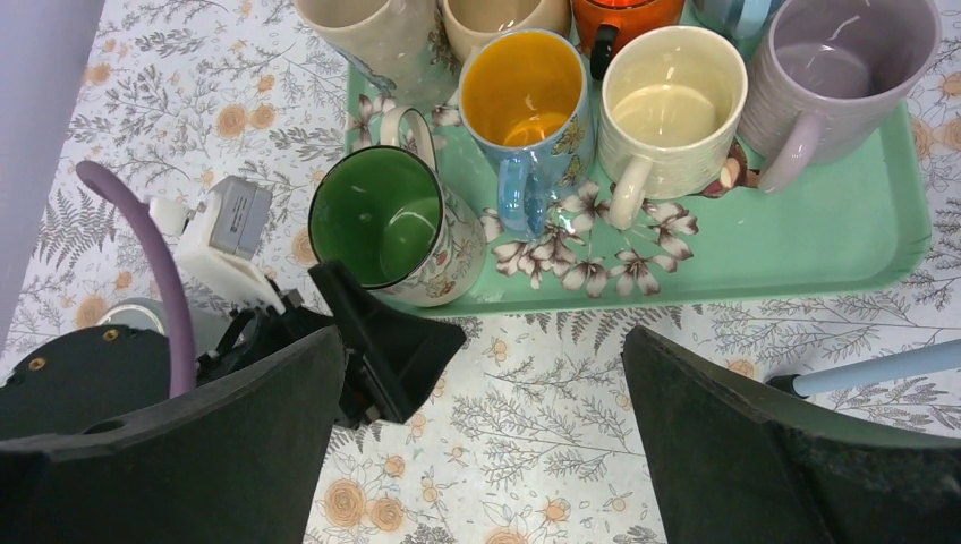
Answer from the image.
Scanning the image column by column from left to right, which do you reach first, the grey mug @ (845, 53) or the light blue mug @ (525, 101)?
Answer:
The light blue mug
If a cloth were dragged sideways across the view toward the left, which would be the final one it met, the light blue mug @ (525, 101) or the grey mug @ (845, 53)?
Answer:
The light blue mug
